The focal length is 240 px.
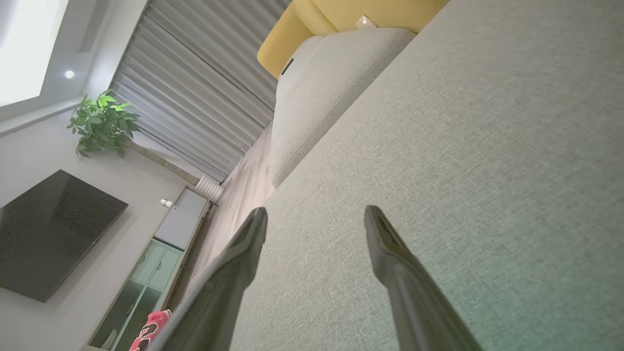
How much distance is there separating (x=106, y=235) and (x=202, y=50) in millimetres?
2596

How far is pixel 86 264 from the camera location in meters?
2.084

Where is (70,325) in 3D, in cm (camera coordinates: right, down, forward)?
(-184.7, 99.8, 173.6)

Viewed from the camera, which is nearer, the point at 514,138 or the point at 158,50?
the point at 514,138

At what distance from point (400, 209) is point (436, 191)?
3.0 centimetres

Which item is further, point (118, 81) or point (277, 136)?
point (118, 81)

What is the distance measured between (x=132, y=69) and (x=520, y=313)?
4.487 metres

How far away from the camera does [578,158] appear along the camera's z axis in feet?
0.398

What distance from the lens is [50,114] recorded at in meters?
2.778

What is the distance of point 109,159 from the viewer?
302.2cm

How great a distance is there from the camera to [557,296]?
105 millimetres

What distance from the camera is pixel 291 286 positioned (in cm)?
25.1

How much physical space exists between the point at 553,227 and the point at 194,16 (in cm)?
406.4

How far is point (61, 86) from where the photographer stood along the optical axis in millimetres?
2856

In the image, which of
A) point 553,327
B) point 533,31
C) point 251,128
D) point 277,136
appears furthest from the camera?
point 251,128

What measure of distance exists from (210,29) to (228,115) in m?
1.133

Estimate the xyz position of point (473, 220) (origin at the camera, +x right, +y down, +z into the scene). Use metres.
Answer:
(0.100, 0.015, 0.148)

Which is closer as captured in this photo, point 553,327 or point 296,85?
point 553,327

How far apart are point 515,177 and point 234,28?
12.752 ft

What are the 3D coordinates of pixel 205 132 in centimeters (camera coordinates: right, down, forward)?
(-170.0, -100.2, 382.5)

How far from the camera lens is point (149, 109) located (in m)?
3.567

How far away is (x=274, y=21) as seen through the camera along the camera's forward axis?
3.136 metres

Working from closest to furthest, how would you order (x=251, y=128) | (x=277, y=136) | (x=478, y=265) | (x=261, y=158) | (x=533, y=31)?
(x=478, y=265) < (x=533, y=31) < (x=277, y=136) < (x=261, y=158) < (x=251, y=128)
